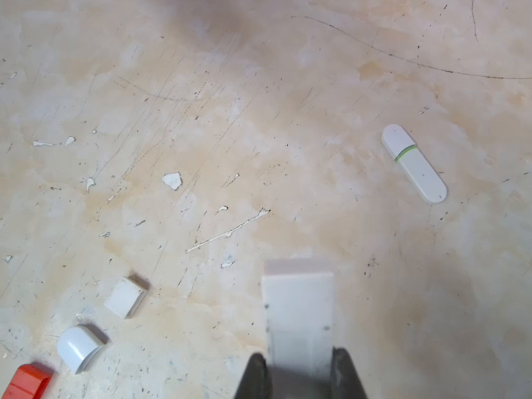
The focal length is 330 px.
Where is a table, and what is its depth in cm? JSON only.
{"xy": [496, 357], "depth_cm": 19.4}
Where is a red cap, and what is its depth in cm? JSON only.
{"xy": [27, 386], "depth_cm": 17.6}
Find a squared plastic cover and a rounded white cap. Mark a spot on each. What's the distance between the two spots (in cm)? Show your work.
Squared plastic cover: at (297, 267), depth ≈ 8.6 cm
Rounded white cap: at (81, 347), depth ≈ 18.3 cm
Difference across the image ≈ 13.6 cm
Depth difference = 18.3 - 8.6 = 9.7 cm
Distance = sqrt(difference across the image^2 + depth difference^2) = sqrt(13.6^2 + 9.7^2) = 16.7 cm
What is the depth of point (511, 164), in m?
0.234
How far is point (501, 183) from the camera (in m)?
0.230
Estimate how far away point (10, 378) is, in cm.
18.4
